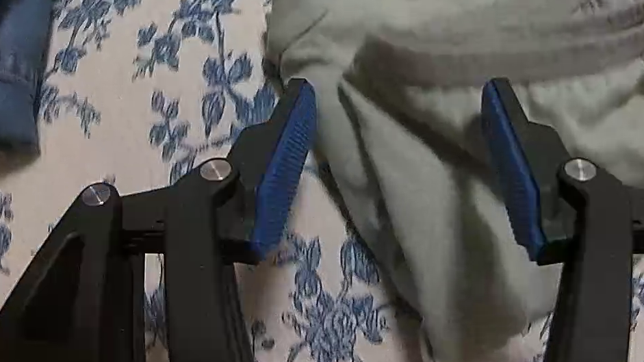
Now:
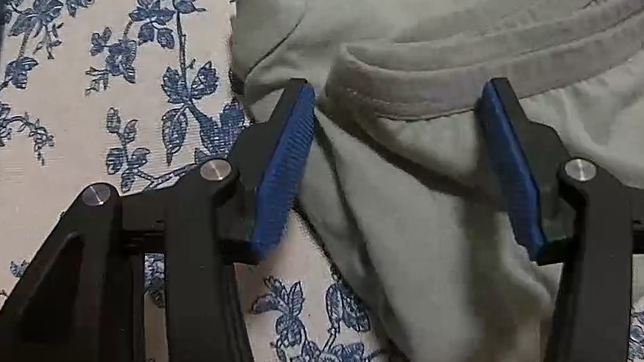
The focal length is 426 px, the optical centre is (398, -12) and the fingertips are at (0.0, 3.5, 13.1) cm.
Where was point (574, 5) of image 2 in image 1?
[565, 11]
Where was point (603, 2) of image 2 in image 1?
[590, 10]
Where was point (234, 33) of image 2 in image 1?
[269, 26]
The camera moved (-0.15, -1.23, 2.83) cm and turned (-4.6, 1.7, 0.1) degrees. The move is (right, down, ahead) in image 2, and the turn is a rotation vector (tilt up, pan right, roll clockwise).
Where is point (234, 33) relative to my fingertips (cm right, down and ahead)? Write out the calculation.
Match in image 1: (269, 26)
Lens distortion: small
Without the rotation = (269, 26) rotated by (4.6, -1.7, -0.1) degrees = (256, -8)
Shift in y = -8 - 33 = -41 px
Pixels from centre = -8 - (-12) = 4 px
Depth = (focal length * move down - pixels from centre * move ahead) / shift = (426 * (-1.23) - 4 * 2.83) / (-41) = (-523.98 - 11.32) / (-41) = -535.3 / (-41) = 13.1 cm
Right of the camera: about -5.3 cm
Down from the camera: about 1.5 cm
Offset = (right, down, depth) - fingertips = (-5.3, 1.5, 13.1) - (0.0, 3.5, 13.1) = (-5.3, -2.0, 0.0) cm
Would the fingertips close on that exact spot? no
